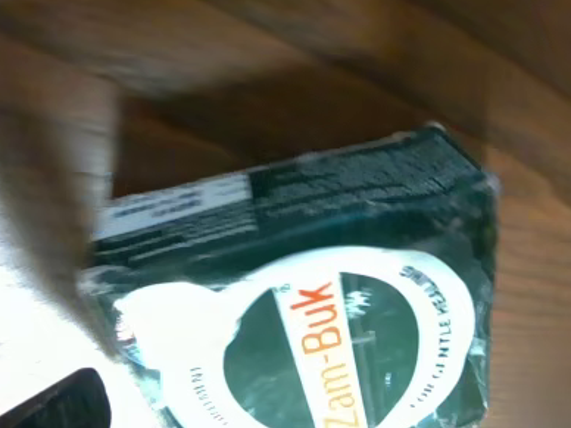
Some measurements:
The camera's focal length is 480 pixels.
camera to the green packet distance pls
72 mm
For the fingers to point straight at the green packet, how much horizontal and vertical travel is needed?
7 mm to the left; 33 mm up
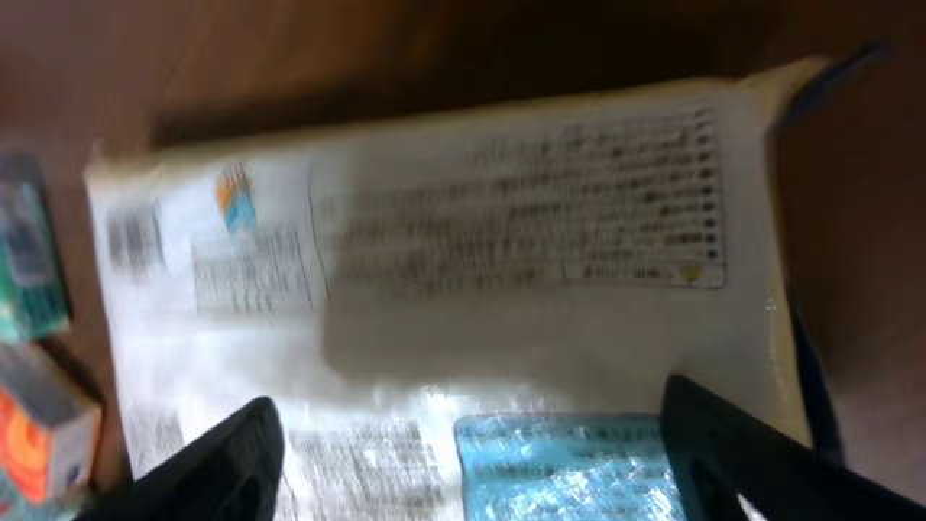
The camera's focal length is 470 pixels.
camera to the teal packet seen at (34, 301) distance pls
219 mm
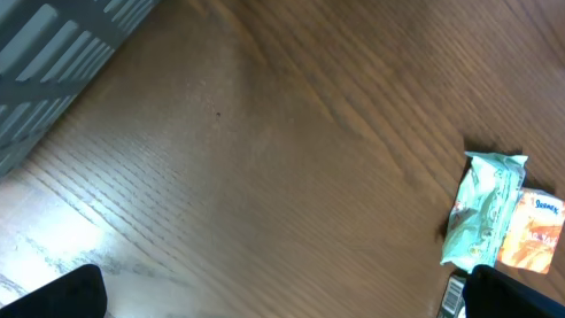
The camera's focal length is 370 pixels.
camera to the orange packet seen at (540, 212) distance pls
348 mm
